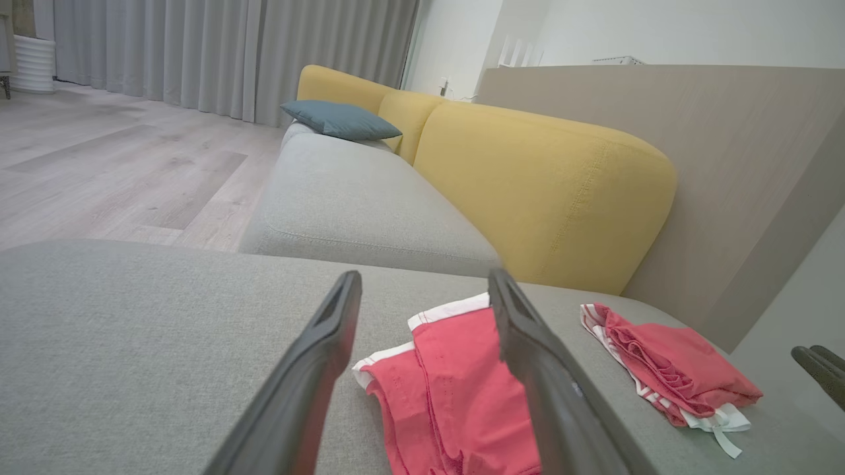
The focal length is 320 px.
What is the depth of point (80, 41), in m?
2.586
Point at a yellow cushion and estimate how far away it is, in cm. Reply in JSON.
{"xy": [558, 183], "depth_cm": 69.9}
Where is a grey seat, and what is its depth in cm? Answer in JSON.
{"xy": [150, 328], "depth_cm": 25.8}
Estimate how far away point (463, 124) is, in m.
1.192
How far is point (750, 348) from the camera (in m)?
0.727
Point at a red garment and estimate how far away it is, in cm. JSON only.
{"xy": [667, 355], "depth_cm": 37.2}
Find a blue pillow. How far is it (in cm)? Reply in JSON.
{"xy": [341, 121], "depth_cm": 158.2}
